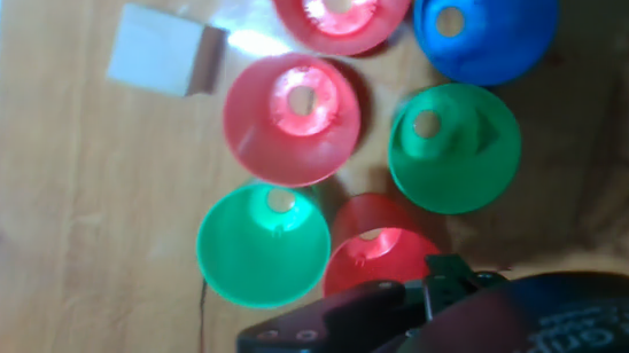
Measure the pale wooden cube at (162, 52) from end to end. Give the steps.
True size: about 7.2 cm
Endpoints: (115, 39), (215, 67)
Size in the image = sqrt((215 - 115)^2 + (67 - 39)^2) = 104 px
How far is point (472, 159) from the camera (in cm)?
35.3
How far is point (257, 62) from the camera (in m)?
0.28
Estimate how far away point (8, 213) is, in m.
0.39
